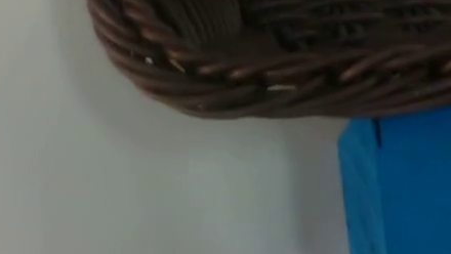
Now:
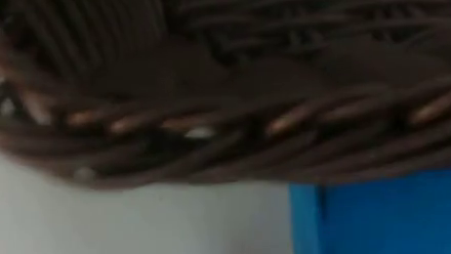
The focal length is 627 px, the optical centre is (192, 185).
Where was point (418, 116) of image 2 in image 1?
[447, 67]
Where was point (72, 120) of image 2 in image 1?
[200, 70]
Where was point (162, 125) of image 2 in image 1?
[266, 73]
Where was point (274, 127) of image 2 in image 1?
[346, 74]
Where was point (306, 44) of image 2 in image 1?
[352, 34]
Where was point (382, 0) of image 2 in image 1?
[409, 2]
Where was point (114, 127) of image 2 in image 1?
[232, 74]
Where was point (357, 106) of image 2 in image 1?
[404, 58]
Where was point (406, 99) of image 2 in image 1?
[438, 54]
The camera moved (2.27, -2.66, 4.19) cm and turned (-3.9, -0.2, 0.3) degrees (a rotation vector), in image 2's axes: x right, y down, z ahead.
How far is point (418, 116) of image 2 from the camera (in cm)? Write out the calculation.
Match in image 1: (447, 67)
Lens distortion: small
Corrected for the turn = (447, 67) rotated by (3.9, 0.2, -0.3) degrees = (453, 21)
Disparity in y = 21 - 116 = -95 px
Pixels from centre = 21 - 185 = -164 px
Depth = (focal length · move down - pixels from centre · move ahead) / disparity = (627 · (-2.66) - (-164) · 4.19) / (-95) = (-1667.82 - (-687.16)) / (-95) = -980.66 / (-95) = 10.3 cm
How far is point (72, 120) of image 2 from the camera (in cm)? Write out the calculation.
Match in image 1: (200, 70)
Lens distortion: small
Corrected for the turn = (200, 70) rotated by (3.9, 0.2, -0.3) degrees = (202, 25)
Disparity in x = 202 - 72 = 130 px
Pixels from centre = 202 - 192 = 10 px
Depth = (focal length · move right - pixels from centre · move ahead) / disparity = (627 · 2.27 - 10 · 4.19) / 130 = (1423.29 - 41.9) / 130 = 1381.39 / 130 = 10.6 cm
